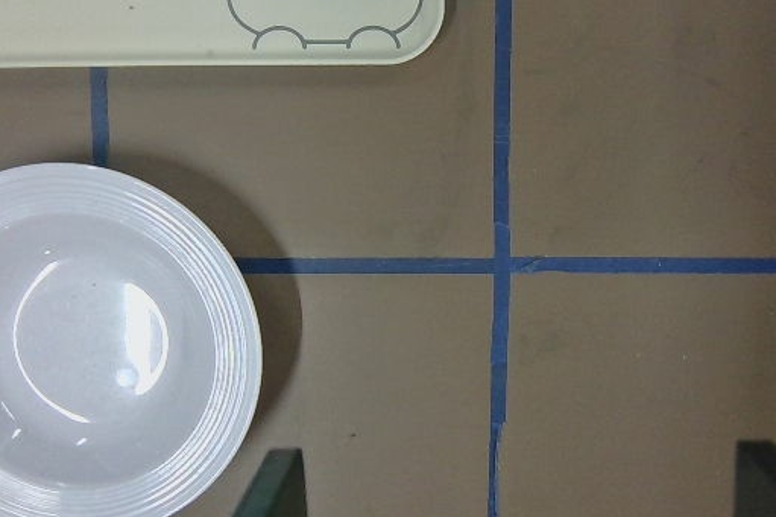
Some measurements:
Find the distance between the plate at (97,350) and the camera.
around 43.3 centimetres
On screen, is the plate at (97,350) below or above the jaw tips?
above
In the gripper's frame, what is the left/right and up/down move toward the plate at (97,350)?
left by 23.7 centimetres; down by 6.1 centimetres
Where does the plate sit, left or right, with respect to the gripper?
left
